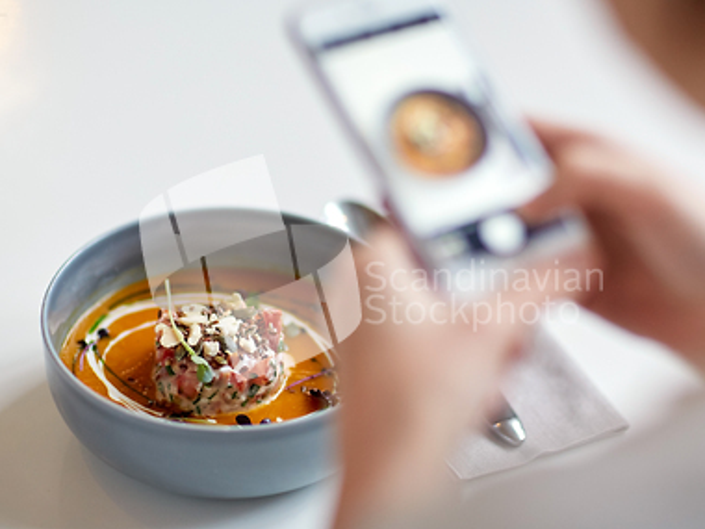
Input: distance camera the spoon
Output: 723mm.
